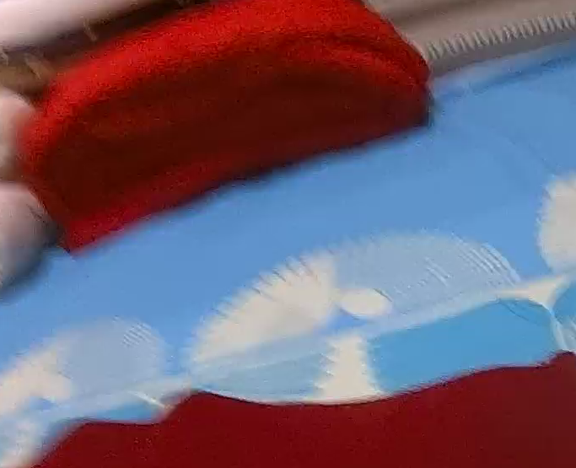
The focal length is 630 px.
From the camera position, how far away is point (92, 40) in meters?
0.91

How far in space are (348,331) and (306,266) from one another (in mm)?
139

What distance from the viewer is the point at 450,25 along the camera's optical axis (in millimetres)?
1249

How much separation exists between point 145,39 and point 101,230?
0.28m

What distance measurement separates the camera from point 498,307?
0.43 m

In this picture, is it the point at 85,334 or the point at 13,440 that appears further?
the point at 85,334

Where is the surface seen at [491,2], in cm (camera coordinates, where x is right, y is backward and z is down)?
(40.4, -122.3, -50.3)

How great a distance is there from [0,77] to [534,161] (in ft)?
2.60

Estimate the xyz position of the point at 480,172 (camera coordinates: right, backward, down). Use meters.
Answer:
(0.203, -0.657, -0.070)

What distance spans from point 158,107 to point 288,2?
230 millimetres

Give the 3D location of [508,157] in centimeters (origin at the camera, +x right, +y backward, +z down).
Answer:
(24.0, -66.9, -9.1)

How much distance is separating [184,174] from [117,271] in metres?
0.17

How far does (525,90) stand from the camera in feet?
2.86

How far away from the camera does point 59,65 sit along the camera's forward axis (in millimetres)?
927

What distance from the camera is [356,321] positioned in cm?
48.4

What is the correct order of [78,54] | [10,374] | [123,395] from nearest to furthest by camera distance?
[123,395]
[10,374]
[78,54]

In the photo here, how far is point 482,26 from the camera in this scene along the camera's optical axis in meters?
1.24

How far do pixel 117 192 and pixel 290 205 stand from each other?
28.2cm

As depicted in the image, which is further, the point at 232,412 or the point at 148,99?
the point at 148,99

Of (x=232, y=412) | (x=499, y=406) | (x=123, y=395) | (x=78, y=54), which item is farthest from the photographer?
(x=78, y=54)

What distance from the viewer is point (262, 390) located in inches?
17.74

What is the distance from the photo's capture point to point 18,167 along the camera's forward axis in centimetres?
93.0

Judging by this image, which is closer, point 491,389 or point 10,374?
point 491,389
